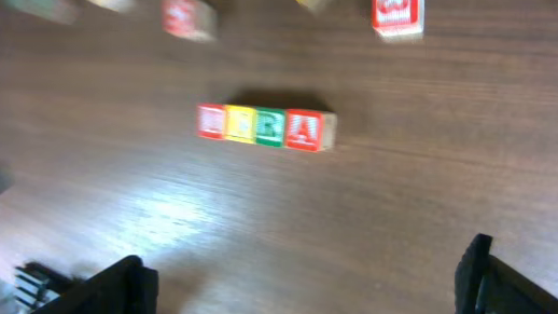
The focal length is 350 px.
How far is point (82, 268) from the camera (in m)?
0.488
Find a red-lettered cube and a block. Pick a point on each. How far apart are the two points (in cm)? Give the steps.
Red-lettered cube: pixel (210, 111), depth ≈ 31.5 cm
Block: pixel (310, 124), depth ≈ 27.0 cm
Gap in the image plane ≈ 8.8 cm
Depth gap = 31.5 − 27.0 = 4.5 cm
Distance = √(gap in the image plane² + depth gap²) = √(8.8² + 4.5²) = 9.9 cm
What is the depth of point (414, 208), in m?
0.269
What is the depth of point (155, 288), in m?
0.099
